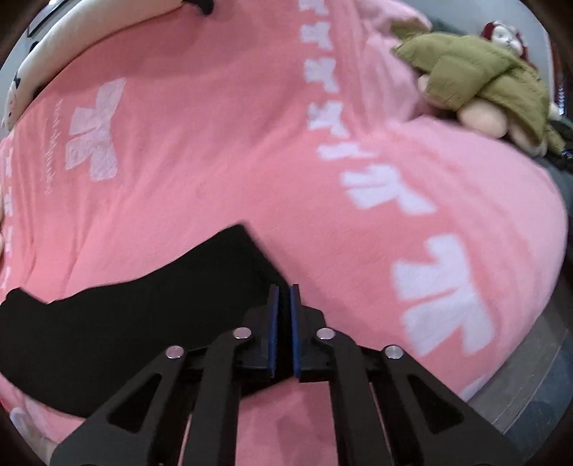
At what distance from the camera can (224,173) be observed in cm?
33.9

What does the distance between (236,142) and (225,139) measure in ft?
0.077

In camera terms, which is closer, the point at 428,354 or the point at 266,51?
the point at 428,354

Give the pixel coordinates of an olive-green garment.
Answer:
(480,75)

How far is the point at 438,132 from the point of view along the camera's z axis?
362mm

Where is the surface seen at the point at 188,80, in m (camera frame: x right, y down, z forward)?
(-0.220, -0.349, 0.380)

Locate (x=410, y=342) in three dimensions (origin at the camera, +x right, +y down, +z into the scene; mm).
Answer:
(80, 69, 112)

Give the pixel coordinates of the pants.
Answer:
[142,315]

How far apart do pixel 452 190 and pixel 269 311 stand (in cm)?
26.5

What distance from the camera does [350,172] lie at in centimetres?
26.6

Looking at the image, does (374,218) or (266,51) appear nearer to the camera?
(374,218)

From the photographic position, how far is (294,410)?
3.85 inches

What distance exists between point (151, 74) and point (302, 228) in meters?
0.536

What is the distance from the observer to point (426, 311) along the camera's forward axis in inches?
4.89

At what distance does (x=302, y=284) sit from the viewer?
0.161 m

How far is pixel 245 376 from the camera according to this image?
61 mm

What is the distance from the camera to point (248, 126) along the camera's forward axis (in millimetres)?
406

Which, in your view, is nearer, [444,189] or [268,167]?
[444,189]

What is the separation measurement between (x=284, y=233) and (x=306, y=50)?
0.506 metres
